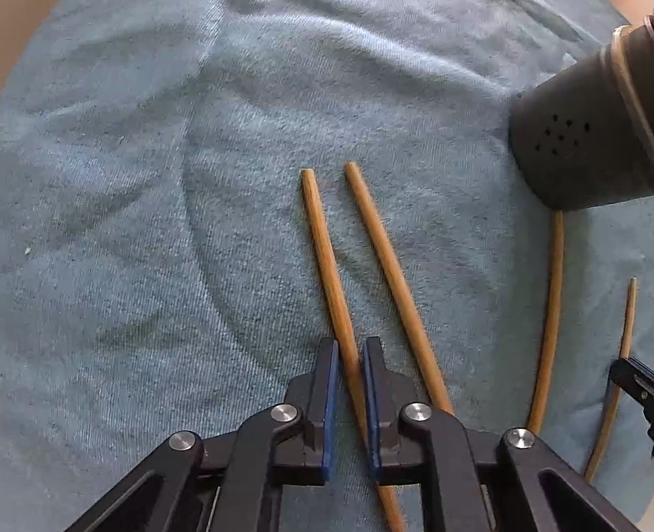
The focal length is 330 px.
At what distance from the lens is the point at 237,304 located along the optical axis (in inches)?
4.47

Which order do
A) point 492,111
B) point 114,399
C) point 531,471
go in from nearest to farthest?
point 531,471, point 114,399, point 492,111

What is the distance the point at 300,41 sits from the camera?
0.122 metres

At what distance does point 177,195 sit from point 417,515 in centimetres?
17.5

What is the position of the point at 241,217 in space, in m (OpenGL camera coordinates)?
(-0.031, 0.017, -0.115)

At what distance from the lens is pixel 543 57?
15.1cm

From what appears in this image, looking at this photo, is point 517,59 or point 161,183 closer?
point 161,183

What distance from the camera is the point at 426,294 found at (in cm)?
12.7

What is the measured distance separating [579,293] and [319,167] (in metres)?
0.155

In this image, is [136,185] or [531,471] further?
[136,185]

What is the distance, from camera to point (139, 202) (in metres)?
0.108

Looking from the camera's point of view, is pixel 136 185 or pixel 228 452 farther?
pixel 136 185

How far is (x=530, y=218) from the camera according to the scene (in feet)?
0.456

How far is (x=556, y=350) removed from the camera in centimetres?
14.0

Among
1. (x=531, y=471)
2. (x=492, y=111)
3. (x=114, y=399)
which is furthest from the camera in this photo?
(x=492, y=111)

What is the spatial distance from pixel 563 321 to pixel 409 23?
17.7 cm

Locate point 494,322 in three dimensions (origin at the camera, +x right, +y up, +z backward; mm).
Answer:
(75, -25, -133)

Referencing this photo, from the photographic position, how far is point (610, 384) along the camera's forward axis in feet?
0.490

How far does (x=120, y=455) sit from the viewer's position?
10.0 cm

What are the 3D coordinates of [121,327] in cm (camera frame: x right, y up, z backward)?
(-7.7, -2.3, -10.5)

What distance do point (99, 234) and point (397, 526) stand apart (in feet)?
0.572

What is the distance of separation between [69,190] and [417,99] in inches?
6.08

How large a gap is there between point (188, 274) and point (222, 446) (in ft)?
0.204
